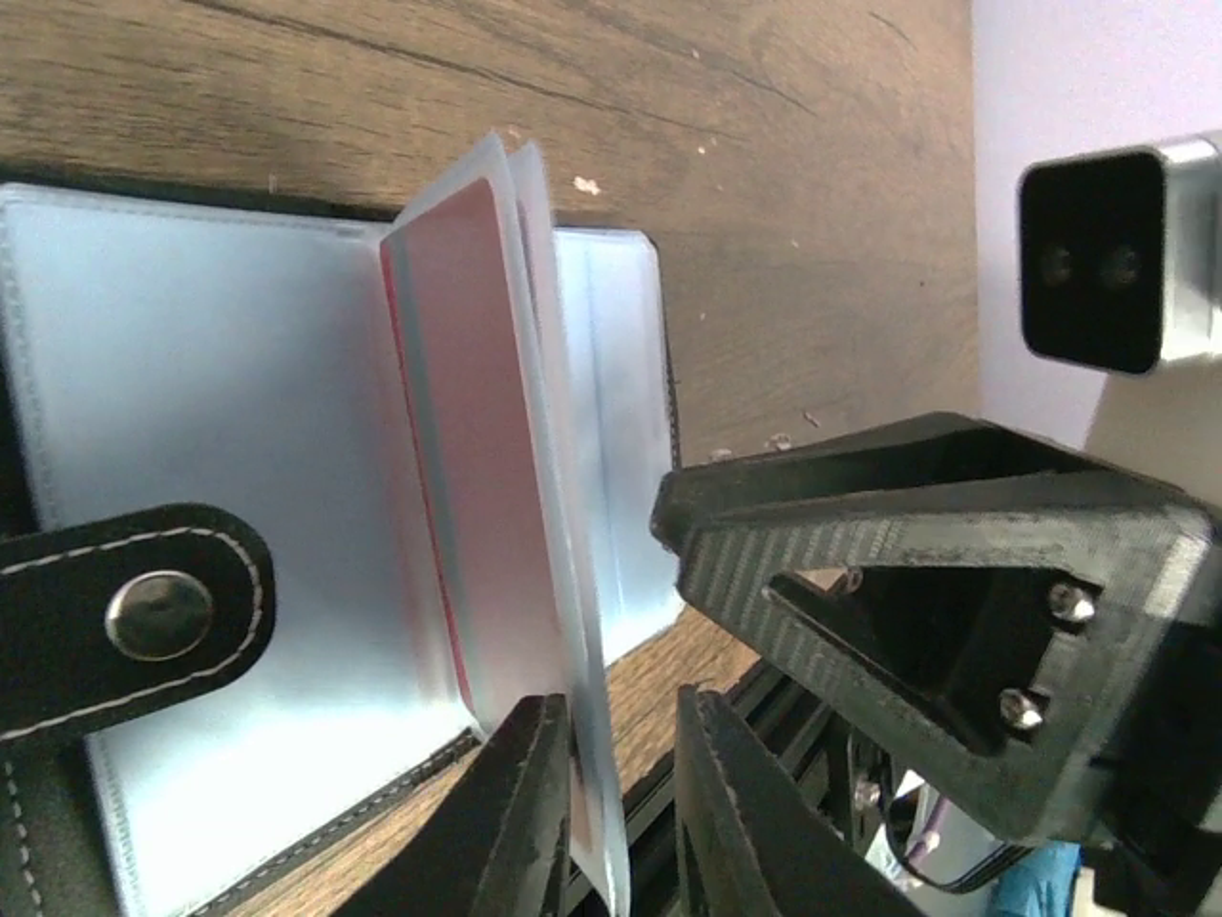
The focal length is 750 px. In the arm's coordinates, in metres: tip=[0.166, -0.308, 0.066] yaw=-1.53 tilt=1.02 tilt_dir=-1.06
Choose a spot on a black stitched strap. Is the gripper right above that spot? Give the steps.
Black stitched strap: pixel (69, 686)
Where the gripper would land: (364, 668)
Offset right in the image ≈ -0.048 m
Offset up in the image ≈ 0.014 m, after correcting for the viewing angle (in raw pixels, the point is below the landing spot)
Image right, in the arm's axes = (cos(yaw), sin(yaw)) = (cos(-1.53), sin(-1.53)) = (0.041, -0.999)
Image up, in the arm's axes = (-sin(yaw), cos(yaw)) = (0.999, 0.041)
Move = offset right × image right + offset up × image up = -0.048 × (0.041, -0.999) + 0.014 × (0.999, 0.041) = (0.012, 0.049) m
Goal = tip + move = (0.166, -0.308) + (0.012, 0.049) = (0.178, -0.259) m
Length of the move = √(0.012² + 0.049²) = 0.050 m
Lined up (within 0.02 m)? 0.050 ≥ 0.02, so no
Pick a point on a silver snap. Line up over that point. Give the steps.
Silver snap: pixel (159, 616)
Where the gripper would land: (364, 668)
Offset right in the image ≈ -0.041 m
Offset up in the image ≈ 0.020 m
Image right, in the arm's axes = (cos(yaw), sin(yaw)) = (cos(-1.53), sin(-1.53)) = (0.041, -0.999)
Image up, in the arm's axes = (-sin(yaw), cos(yaw)) = (0.999, 0.041)
Move = offset right × image right + offset up × image up = -0.041 × (0.041, -0.999) + 0.020 × (0.999, 0.041) = (0.018, 0.042) m
Goal = tip + move = (0.166, -0.308) + (0.018, 0.042) = (0.184, -0.266) m
Length of the move = √(0.018² + 0.042²) = 0.046 m
Lined up before moving (within 0.02 m)? 0.046 ≥ 0.02, so no
